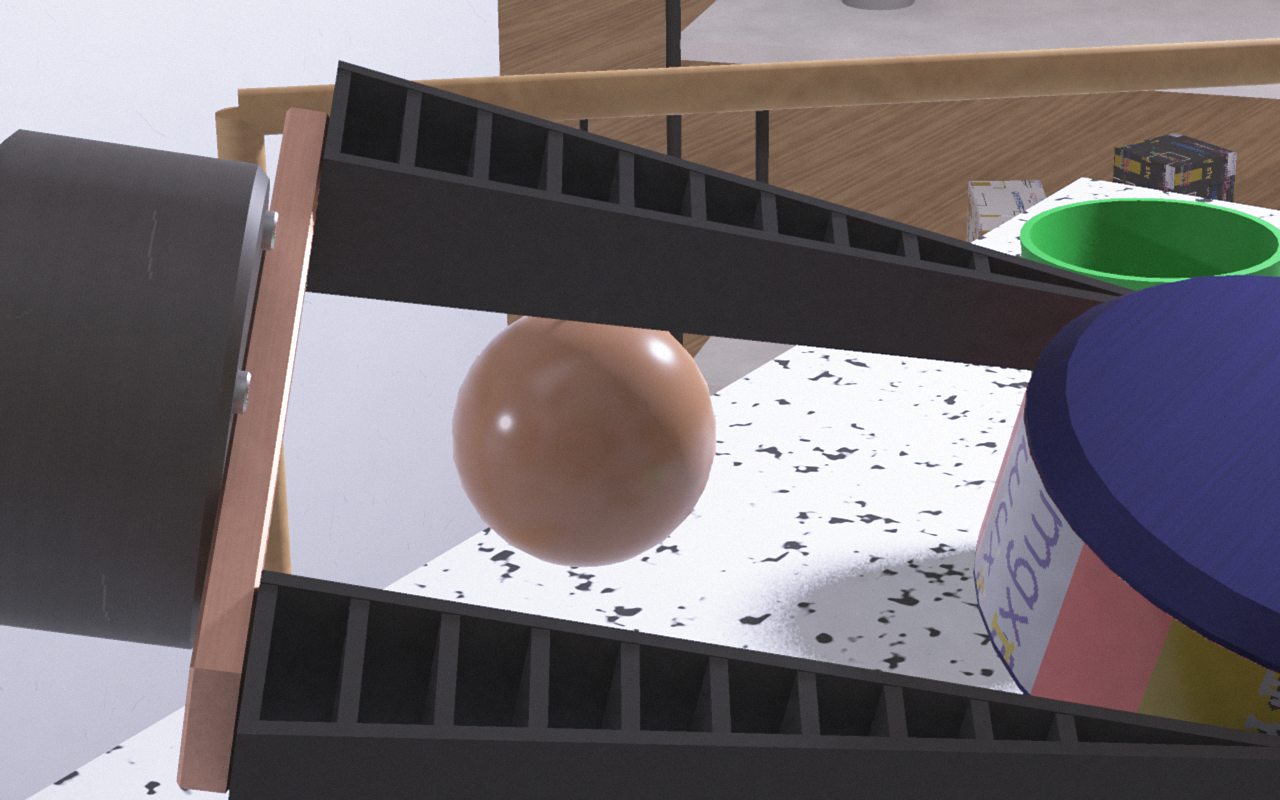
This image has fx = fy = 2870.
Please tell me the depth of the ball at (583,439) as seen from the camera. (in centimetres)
58.6 cm
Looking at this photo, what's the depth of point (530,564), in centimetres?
91.4 cm
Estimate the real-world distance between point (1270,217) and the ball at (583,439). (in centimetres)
71.1 cm
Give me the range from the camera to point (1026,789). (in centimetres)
32.4 cm
